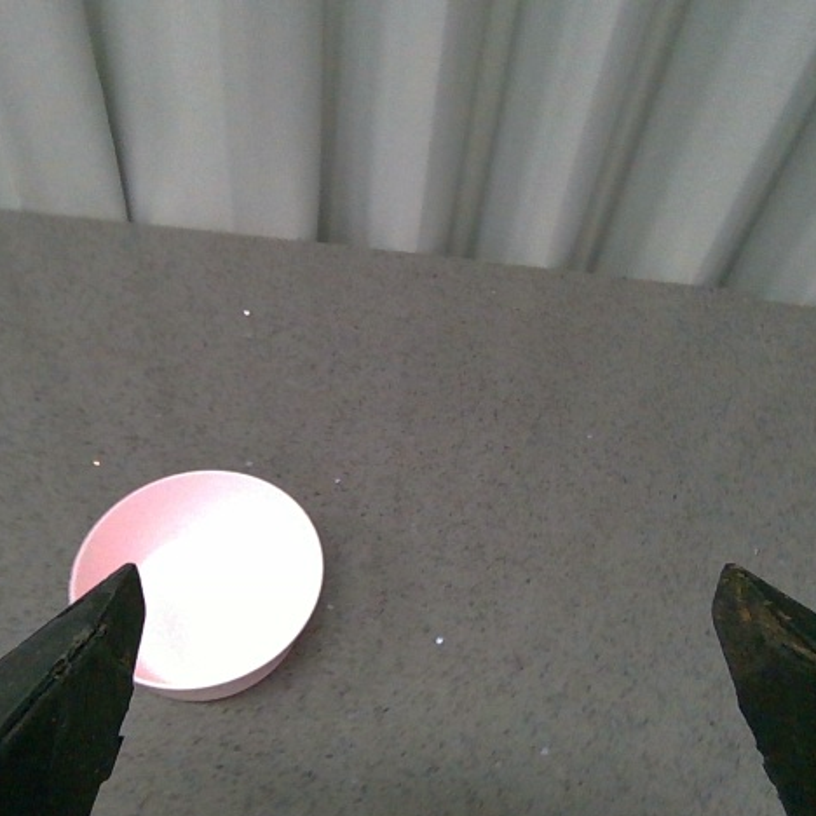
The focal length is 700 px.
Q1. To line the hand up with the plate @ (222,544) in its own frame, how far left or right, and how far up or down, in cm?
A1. 8.6cm left; 18.3cm down

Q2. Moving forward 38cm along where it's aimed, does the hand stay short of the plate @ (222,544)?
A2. no

